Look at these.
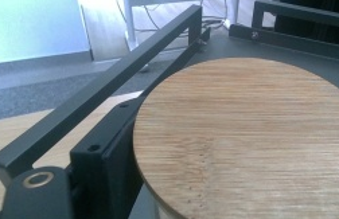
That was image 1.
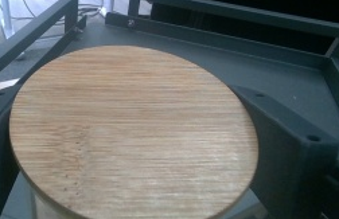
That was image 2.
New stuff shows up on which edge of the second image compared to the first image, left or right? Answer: right
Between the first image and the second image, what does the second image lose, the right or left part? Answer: left
